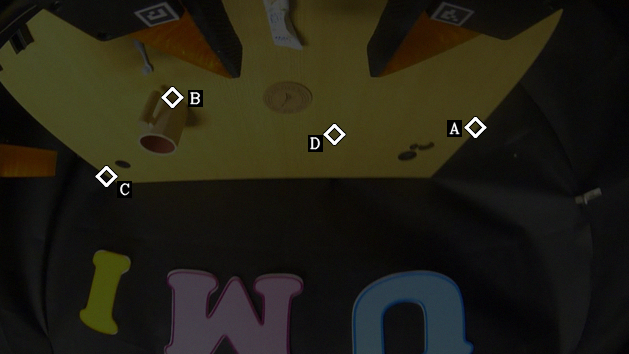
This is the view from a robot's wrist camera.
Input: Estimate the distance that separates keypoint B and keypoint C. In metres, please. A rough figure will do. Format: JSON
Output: {"answer_m": 0.59}
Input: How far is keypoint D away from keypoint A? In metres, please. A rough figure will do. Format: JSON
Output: {"answer_m": 0.35}
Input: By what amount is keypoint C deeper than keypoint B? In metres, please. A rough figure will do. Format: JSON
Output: {"answer_m": 0.28}
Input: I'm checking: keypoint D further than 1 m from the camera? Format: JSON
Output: {"answer": false}
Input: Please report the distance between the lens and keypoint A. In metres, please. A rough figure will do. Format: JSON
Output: {"answer_m": 0.50}
